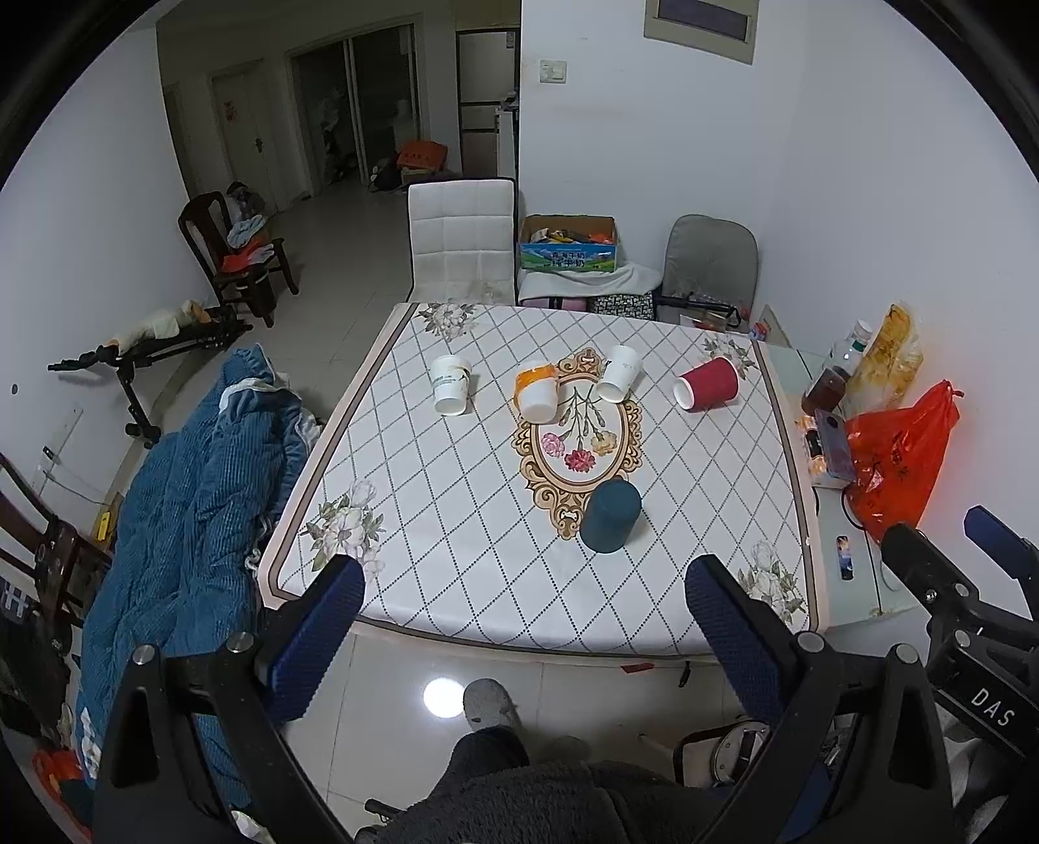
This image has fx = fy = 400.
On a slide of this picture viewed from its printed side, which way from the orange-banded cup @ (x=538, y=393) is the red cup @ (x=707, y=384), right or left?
right
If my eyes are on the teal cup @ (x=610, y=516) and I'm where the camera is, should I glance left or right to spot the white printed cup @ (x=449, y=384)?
left
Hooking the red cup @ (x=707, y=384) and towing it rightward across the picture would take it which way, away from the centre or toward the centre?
away from the centre
